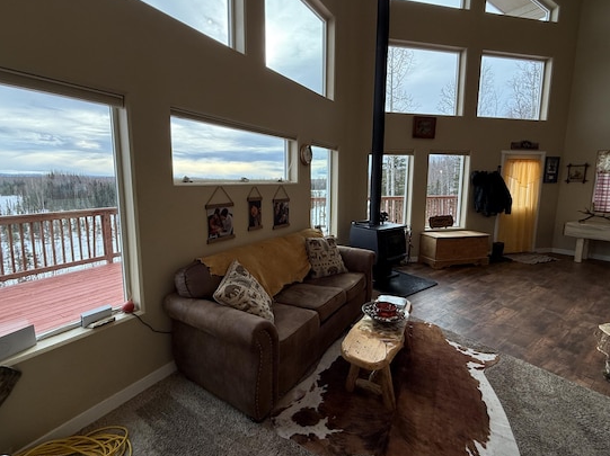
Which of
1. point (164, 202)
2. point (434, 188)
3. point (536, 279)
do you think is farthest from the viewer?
point (434, 188)

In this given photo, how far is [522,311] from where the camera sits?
336cm

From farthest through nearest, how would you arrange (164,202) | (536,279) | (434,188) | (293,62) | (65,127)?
(434,188) → (536,279) → (293,62) → (164,202) → (65,127)

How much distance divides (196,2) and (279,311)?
2.53 meters

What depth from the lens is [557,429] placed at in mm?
1800

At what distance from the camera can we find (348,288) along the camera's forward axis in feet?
9.13

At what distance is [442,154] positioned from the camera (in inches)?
205

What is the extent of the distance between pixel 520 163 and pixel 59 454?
7087mm

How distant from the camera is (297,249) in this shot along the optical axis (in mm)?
3080

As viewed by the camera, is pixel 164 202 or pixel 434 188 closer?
pixel 164 202

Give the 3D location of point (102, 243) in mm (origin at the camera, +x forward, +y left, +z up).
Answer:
(1902, 1377, -105)

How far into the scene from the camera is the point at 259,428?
1.72m

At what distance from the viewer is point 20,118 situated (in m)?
1.44

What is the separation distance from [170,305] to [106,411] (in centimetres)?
70

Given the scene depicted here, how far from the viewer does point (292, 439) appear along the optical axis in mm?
1653

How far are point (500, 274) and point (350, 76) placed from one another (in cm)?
379

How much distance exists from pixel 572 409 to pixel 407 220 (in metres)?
3.43

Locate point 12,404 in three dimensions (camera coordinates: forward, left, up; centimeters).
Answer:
(138, 144, -87)

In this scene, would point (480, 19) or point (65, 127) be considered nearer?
point (65, 127)

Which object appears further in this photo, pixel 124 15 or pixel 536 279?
pixel 536 279

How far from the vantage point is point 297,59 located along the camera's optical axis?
11.6 feet

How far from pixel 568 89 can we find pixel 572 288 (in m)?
3.91

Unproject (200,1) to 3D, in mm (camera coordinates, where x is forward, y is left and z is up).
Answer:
(2276, 858, 1837)
